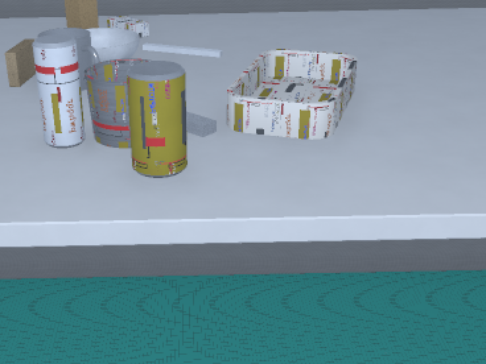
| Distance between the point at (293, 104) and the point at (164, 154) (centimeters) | 20.3 |
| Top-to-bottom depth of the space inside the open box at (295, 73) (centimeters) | 4.2 |
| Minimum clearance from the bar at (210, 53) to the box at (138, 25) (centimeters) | 7.0 |
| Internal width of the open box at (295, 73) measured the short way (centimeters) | 13.3 |
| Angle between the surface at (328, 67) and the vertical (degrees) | 0 |
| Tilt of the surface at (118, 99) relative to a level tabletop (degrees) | 86 |
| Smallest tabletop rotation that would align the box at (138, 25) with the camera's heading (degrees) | 45 |
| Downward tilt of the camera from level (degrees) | 25 |
